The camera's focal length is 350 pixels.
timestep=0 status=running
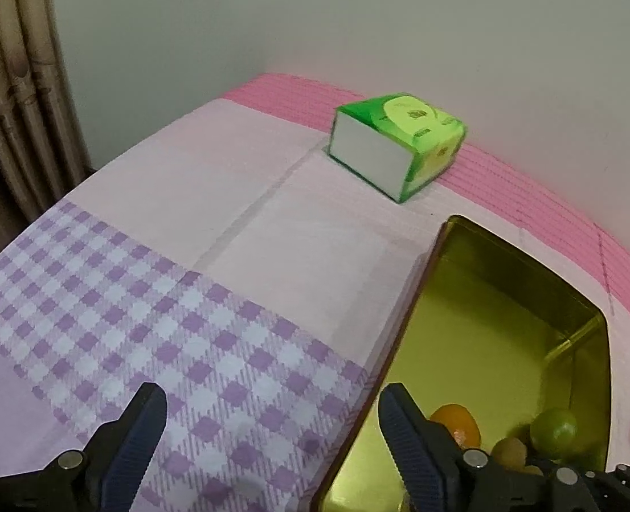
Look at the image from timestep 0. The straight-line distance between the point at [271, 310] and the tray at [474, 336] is 15.4 centimeters.
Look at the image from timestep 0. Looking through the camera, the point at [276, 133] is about 38.5 centimeters away.
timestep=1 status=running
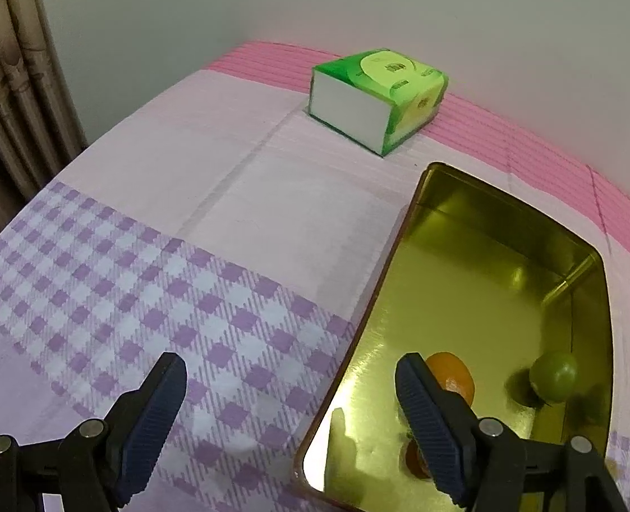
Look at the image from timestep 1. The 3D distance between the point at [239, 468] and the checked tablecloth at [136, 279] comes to 14.0 centimeters.
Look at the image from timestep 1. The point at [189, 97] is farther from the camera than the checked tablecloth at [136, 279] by 14.4 centimeters.
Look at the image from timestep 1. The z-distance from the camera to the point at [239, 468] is 15.6 centimeters.
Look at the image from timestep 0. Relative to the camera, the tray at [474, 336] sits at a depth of 24.4 centimeters.
